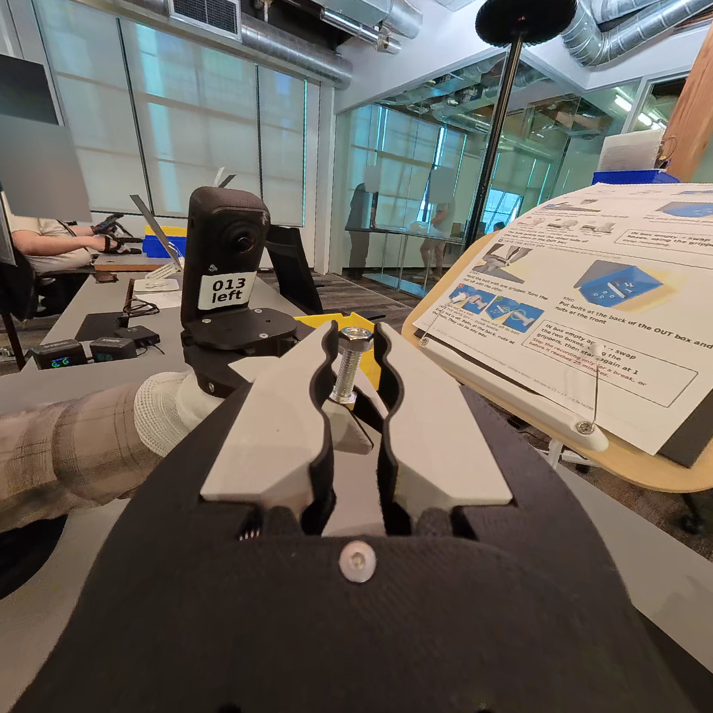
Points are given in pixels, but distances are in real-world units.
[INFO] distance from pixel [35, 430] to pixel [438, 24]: 4.34 meters
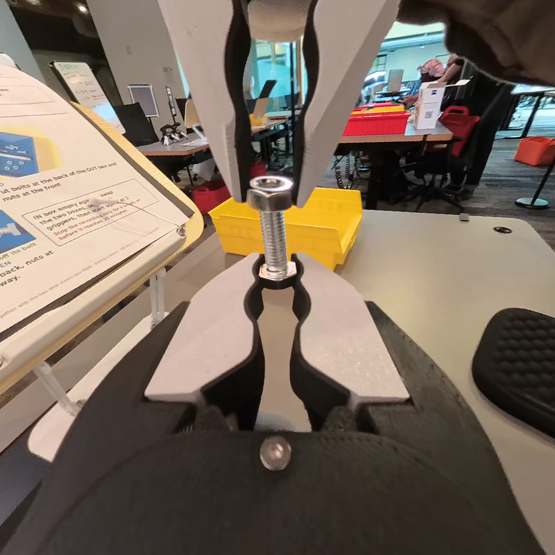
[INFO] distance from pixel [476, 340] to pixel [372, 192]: 1.64 meters
